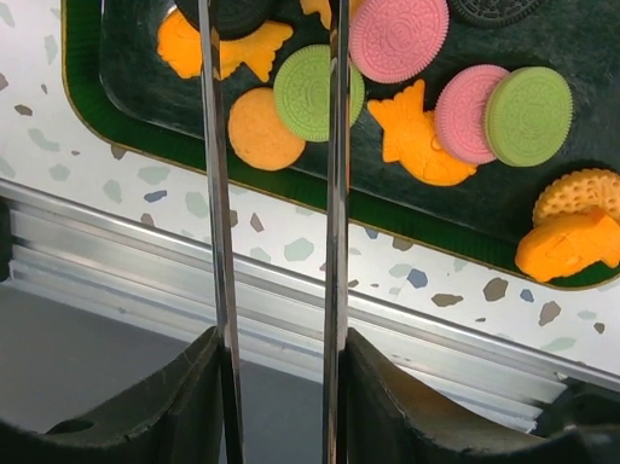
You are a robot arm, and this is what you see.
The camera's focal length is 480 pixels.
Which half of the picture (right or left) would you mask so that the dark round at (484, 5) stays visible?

left

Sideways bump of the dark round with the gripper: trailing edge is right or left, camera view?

left

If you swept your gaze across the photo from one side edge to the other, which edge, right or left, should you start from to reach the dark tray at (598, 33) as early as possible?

right

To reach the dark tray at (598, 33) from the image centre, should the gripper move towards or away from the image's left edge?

away from

